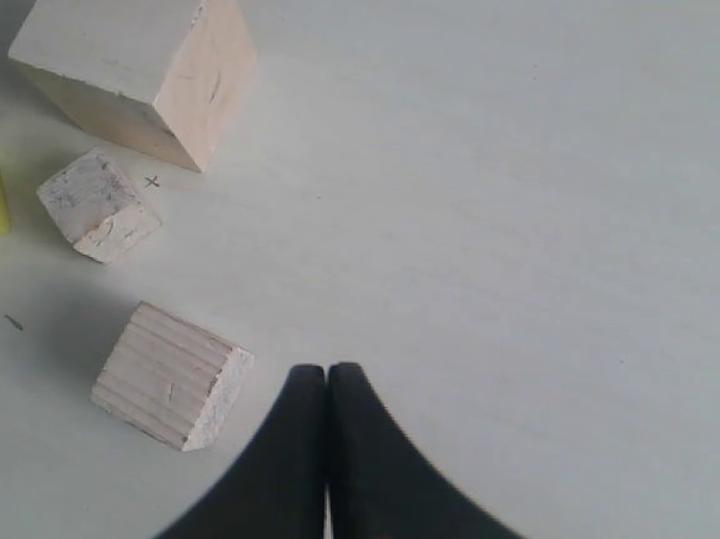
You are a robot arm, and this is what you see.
Q: Suppose a haze effect is added that grows stronger toward the bottom of the picture; which of the largest pale cube at (135, 58) or the layered-grain cube at (172, 377) looks hazier?
A: the layered-grain cube
Q: If y coordinates were measured upward from the bottom edge of the photo, which of the smallest cube at (100, 205) or the layered-grain cube at (172, 377) would have the smaller y?
A: the layered-grain cube
